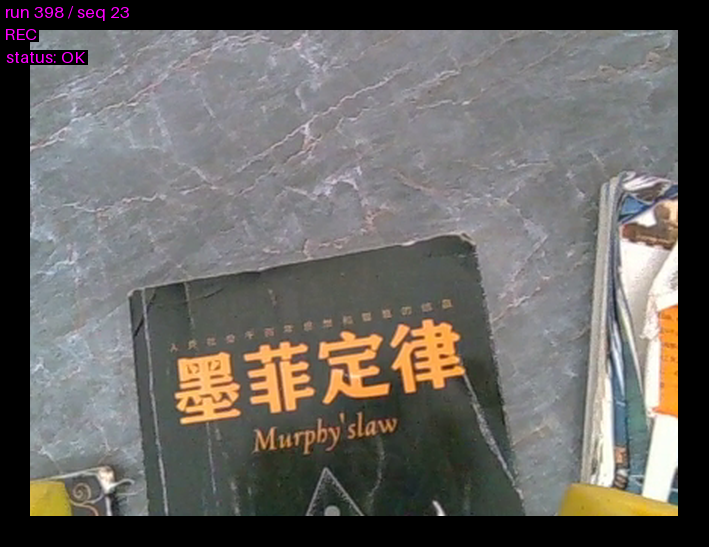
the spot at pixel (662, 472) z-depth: 23cm
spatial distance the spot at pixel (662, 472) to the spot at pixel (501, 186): 13cm
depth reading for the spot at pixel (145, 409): 24cm
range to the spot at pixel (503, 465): 23cm
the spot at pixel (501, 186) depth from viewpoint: 28cm
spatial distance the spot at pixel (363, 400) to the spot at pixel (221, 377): 6cm
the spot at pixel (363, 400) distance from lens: 24cm
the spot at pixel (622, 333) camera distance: 24cm
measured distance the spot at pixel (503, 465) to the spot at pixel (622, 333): 7cm
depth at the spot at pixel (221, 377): 24cm
